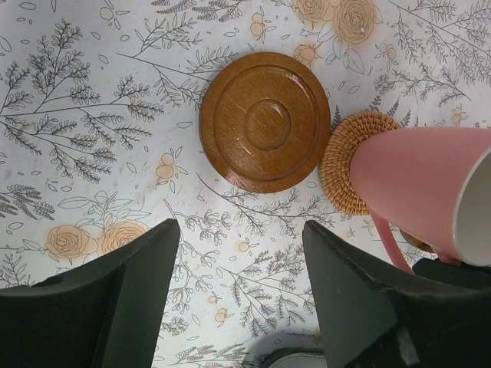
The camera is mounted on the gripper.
> Camera distance of the dark wood coaster at <265, 116> (cm)?
23.6
> Does the end effector have to travel left to line up with the pink cup?
no
> From the jaws, how far left or right is the woven coaster at <358, 126> (cm)? Count right as positive.
10.3
> what sideways move puts the gripper in line with the dark wood coaster at <265, 116> (cm)? Count right as positive.
1.8
> how far forward along the tool axis is the woven coaster at <358, 126> relative to the finger tips
I need it in cm.
12.9
